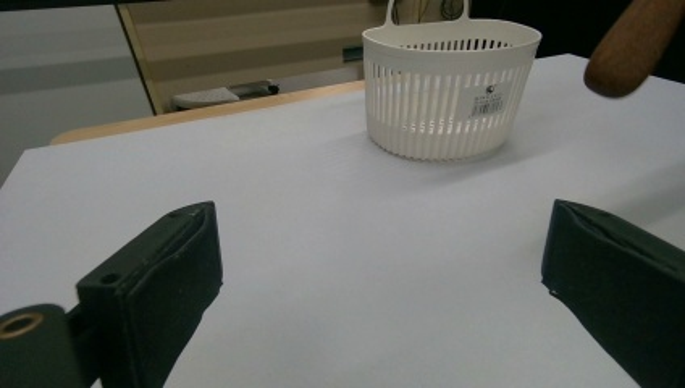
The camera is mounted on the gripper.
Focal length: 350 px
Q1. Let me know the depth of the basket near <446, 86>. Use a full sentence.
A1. In this image, the depth of the basket near <446, 86> is roughly 11.1 inches.

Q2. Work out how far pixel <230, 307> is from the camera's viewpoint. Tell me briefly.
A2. The depth at pixel <230, 307> is 8.0 inches.

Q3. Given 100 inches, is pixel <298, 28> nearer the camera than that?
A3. Yes

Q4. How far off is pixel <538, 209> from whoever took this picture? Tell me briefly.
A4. The camera sees pixel <538, 209> at a depth of 10.6 inches.

